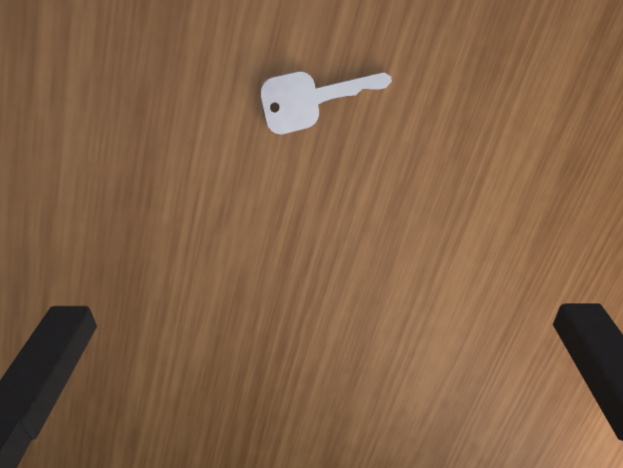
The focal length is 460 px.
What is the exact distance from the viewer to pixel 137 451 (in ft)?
0.765

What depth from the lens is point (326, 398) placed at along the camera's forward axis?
0.850 feet

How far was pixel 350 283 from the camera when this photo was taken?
0.762ft

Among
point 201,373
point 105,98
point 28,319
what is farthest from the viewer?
point 201,373

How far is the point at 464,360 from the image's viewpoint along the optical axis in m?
0.282

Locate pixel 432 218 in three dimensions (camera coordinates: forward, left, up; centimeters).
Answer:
(23.2, -6.1, 0.8)

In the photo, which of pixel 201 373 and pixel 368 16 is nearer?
pixel 368 16

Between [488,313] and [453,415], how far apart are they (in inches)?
3.08

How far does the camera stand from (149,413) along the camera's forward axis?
0.742 feet

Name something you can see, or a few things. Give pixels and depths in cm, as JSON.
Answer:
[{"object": "key", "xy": [306, 98], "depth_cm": 18.4}]

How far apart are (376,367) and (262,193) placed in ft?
0.419

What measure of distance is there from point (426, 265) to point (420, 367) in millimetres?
70

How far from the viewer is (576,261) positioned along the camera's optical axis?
0.913ft

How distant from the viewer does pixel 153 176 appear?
0.181 metres

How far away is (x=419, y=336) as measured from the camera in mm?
262

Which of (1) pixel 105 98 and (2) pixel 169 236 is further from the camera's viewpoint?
(2) pixel 169 236

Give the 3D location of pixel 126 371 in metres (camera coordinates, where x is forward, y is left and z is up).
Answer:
(0.213, 0.086, -0.064)

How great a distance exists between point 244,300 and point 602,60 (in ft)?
0.696
